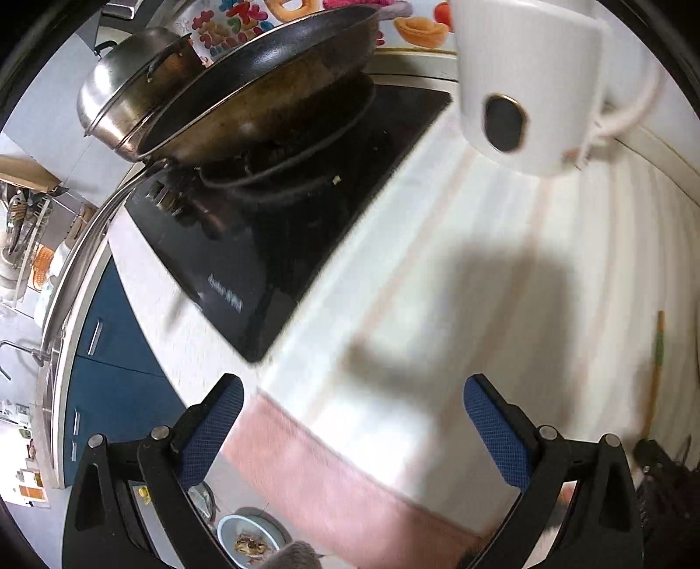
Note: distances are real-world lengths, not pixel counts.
Q: I'd like to know the distance between the spot at (256, 232) and the spot at (423, 146). Reply in plain English.
A: The estimated distance from the spot at (423, 146) to the spot at (256, 232) is 7.9 inches.
Q: I'd like to know the distance between the spot at (287, 381) and the spot at (453, 235). Reply in plain English.
A: The estimated distance from the spot at (453, 235) to the spot at (287, 381) is 7.1 inches.
Q: I'd like to know the distance between the spot at (549, 318) and the spot at (478, 479). Reply in plain English.
A: The estimated distance from the spot at (478, 479) to the spot at (549, 318) is 5.0 inches.
Q: Is the separation between the spot at (248, 451) and the camera under 15 inches? True or false?
A: true
Q: camera to the spot at (478, 479) distance pls
Reply in plain English.
A: The range from the camera to the spot at (478, 479) is 5.4 inches.
